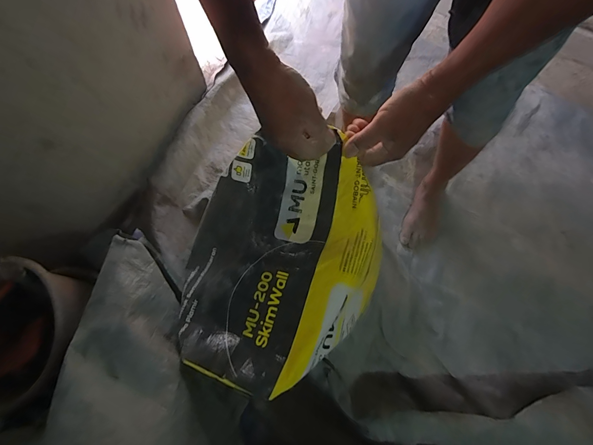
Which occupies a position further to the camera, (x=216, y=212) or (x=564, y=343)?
(x=564, y=343)

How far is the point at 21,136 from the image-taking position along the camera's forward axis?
52.1 cm

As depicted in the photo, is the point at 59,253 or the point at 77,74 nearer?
the point at 77,74

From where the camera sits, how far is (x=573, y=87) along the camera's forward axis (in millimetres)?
1053

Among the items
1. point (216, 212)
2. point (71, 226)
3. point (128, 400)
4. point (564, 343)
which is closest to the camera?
point (128, 400)

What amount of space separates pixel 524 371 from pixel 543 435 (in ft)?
0.491

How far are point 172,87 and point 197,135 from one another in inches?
5.29

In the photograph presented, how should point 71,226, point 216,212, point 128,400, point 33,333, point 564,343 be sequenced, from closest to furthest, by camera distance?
1. point 128,400
2. point 216,212
3. point 33,333
4. point 71,226
5. point 564,343

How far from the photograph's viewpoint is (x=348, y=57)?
0.545m

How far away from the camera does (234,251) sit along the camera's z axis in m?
0.450

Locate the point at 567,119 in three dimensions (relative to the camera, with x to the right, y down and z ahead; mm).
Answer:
(873, -330, 994)

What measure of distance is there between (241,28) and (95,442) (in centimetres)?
43.0

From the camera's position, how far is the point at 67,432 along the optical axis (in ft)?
0.991

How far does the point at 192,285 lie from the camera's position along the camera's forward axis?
1.454 feet

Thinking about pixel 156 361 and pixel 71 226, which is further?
pixel 71 226

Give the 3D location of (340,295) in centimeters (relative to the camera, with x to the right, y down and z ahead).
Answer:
(5.4, 8.9, 37.8)

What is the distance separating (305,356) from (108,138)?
631 millimetres

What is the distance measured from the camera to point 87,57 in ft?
1.824

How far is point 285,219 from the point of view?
44.5 cm

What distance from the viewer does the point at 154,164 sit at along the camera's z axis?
87.3 centimetres

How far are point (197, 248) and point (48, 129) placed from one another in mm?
367

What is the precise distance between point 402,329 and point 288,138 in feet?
2.108

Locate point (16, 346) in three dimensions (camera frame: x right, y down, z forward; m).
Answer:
(-0.461, 0.205, 0.509)
